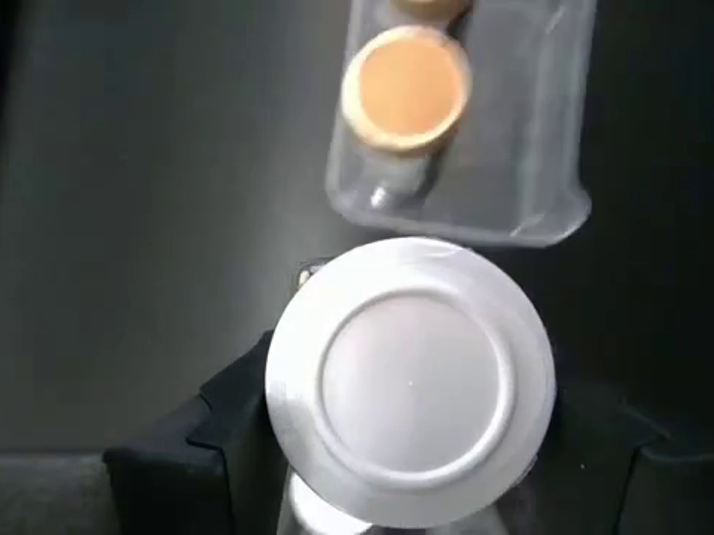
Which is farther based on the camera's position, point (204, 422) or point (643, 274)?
point (643, 274)

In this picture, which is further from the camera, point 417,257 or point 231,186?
point 231,186

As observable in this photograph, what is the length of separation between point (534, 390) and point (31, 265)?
402 mm

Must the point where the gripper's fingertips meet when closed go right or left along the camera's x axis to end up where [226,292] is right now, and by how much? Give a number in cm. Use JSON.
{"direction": "left", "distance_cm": 10.3}

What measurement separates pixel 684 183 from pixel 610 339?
0.119m

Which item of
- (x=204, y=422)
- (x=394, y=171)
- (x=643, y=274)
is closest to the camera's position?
(x=204, y=422)

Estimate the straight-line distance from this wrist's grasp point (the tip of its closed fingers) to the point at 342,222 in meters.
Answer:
0.246

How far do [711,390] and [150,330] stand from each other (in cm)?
39.1

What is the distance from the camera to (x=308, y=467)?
6.9 cm

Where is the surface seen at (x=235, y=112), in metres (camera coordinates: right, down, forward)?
(-0.091, -0.117, 0.362)

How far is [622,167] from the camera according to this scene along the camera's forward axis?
0.337m

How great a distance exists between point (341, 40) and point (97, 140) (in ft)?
0.663

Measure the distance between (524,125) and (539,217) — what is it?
0.221ft

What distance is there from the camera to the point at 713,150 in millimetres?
334

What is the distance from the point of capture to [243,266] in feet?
1.154

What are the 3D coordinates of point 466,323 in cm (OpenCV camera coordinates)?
(1.6, 0.8, 7.2)

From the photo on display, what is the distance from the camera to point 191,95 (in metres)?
0.365

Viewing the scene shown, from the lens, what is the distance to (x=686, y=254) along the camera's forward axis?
1.081 ft

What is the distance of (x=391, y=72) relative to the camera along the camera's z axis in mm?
230

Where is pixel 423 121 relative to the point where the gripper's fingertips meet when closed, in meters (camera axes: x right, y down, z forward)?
(0.023, -0.089, 0.119)

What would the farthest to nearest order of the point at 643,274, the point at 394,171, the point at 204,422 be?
the point at 643,274, the point at 394,171, the point at 204,422

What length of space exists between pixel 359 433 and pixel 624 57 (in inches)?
14.78

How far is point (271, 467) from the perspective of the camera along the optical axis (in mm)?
77

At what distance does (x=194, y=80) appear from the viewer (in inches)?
14.40

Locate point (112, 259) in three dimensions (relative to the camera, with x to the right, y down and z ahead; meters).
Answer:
(-0.185, -0.006, 0.359)

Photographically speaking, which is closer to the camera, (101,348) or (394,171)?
(394,171)

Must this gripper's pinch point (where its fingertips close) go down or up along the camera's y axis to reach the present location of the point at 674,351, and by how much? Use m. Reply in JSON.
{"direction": "down", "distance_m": 0.036}
